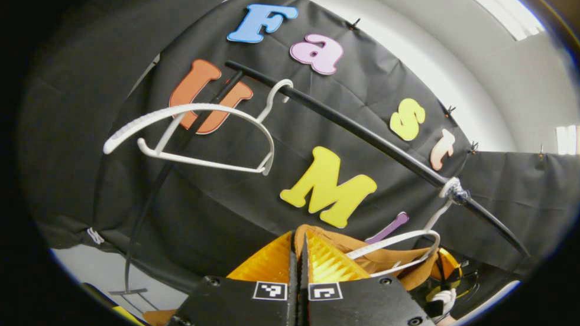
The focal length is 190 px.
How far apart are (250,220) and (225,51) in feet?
2.530

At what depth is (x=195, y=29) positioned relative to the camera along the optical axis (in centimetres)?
52.5

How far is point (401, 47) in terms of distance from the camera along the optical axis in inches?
38.72

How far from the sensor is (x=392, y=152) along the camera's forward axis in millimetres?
196

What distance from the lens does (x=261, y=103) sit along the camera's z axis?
25.68 inches

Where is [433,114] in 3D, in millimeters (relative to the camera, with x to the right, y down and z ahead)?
(713, -258, 713)

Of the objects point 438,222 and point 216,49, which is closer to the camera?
point 216,49

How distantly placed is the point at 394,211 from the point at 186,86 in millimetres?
1064

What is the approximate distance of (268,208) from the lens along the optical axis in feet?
2.257

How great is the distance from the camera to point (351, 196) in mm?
699

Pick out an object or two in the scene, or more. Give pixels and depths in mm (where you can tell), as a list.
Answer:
- brown garment [391,261]
- black rail [373,140]: 204 mm

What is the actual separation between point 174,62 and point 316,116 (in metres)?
0.636

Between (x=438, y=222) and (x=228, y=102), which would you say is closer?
(x=228, y=102)

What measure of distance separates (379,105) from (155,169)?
0.984 metres

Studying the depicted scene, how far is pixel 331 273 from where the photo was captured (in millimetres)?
84

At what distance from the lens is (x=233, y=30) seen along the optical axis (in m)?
0.588

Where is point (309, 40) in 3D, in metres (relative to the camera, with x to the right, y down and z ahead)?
(0.077, -0.594, 0.648)
